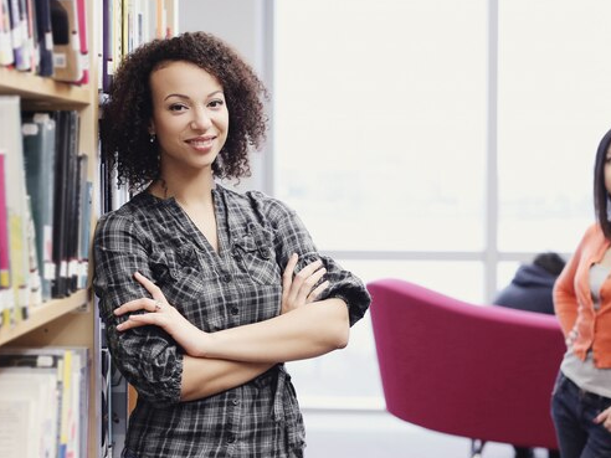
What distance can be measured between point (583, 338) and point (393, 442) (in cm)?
232

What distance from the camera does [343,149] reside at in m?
5.32

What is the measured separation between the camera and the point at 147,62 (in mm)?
1759

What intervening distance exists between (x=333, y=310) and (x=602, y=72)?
3799 mm

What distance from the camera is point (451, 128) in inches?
206

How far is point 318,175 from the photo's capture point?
17.5 ft

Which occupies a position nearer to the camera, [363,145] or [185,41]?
[185,41]

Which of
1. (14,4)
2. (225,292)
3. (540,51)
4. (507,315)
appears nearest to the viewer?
(14,4)

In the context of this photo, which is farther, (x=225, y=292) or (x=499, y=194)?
(x=499, y=194)

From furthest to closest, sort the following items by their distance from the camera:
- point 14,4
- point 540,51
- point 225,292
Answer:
point 540,51 → point 225,292 → point 14,4

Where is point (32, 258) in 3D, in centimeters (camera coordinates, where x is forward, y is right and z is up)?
(139, -41, -5)

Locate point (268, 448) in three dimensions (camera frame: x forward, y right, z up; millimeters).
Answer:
(1697, -68, -411)

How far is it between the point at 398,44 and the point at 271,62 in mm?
743

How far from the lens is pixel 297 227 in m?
1.88

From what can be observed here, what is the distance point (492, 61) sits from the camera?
5115 mm

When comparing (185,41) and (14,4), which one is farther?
(185,41)

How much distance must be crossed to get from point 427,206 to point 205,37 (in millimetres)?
3597

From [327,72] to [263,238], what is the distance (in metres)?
3.61

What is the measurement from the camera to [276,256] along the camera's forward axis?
1.84m

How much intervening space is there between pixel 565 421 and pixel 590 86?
10.1 feet

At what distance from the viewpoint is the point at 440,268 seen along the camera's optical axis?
5241 mm

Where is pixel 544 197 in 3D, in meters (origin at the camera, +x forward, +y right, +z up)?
(5.17, 1.37, 0.18)

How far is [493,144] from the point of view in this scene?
16.9ft
